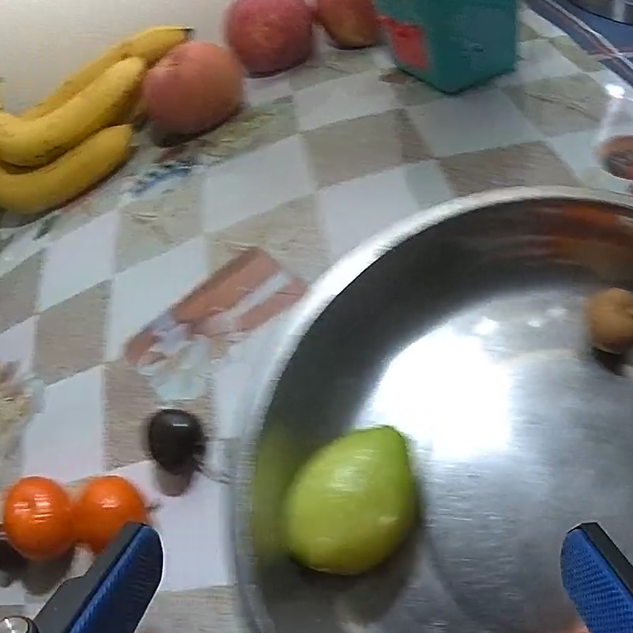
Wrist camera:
Set the gripper width for the green fruit at pixel (353, 496): how wide is it? About 4.2 cm
How far back from the lens is the teal box? About 21.9 cm
